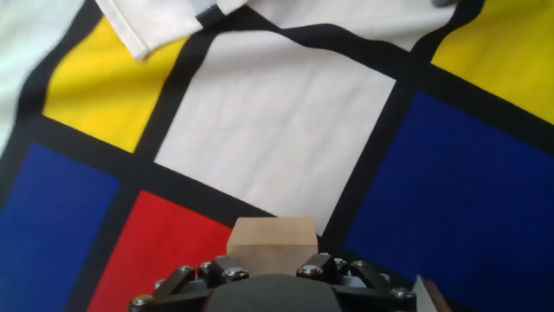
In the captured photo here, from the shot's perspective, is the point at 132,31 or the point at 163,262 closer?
the point at 132,31

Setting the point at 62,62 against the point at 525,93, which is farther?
the point at 525,93

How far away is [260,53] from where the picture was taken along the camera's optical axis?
0.34 meters

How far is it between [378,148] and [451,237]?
0.11m

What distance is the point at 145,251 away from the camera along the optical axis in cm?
35.5

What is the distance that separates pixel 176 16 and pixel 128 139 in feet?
0.38

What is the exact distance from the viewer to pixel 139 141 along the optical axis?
1.139 feet

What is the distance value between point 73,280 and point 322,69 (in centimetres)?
29.3

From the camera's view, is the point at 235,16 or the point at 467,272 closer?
the point at 235,16

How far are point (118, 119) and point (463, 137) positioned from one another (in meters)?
0.31

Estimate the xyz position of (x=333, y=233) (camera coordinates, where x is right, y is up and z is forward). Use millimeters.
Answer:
(50, -75, 360)

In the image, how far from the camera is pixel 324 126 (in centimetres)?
35.3

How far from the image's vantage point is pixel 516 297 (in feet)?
1.22

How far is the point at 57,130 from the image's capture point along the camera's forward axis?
343 millimetres

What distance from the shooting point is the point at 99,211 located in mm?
350

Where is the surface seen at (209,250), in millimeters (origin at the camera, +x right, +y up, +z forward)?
(-64, -89, 357)

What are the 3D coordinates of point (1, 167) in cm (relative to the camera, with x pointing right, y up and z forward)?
(-24.4, -1.3, 34.3)

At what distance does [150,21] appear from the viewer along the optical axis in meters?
0.33

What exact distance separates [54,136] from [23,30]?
0.09 m

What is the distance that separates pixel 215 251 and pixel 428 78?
0.25m

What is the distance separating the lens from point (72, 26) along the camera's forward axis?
0.33 metres
